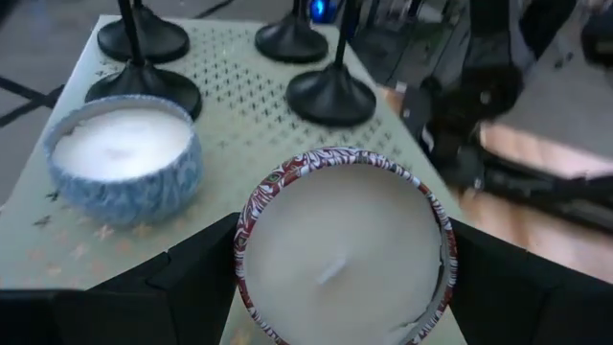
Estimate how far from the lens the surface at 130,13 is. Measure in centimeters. roughly 17 centimeters
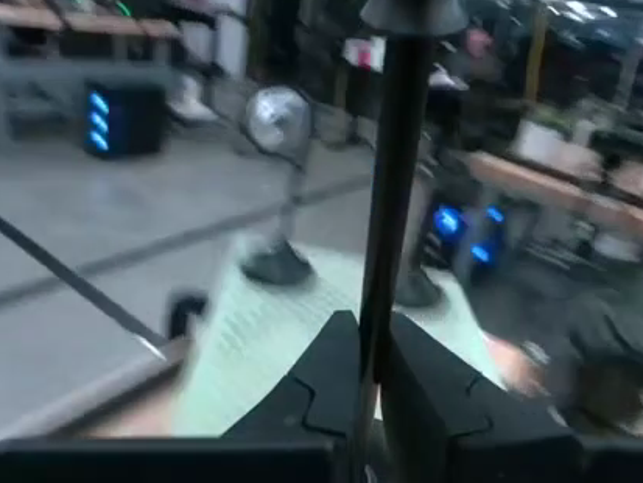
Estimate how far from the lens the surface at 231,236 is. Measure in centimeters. roughly 267 centimeters
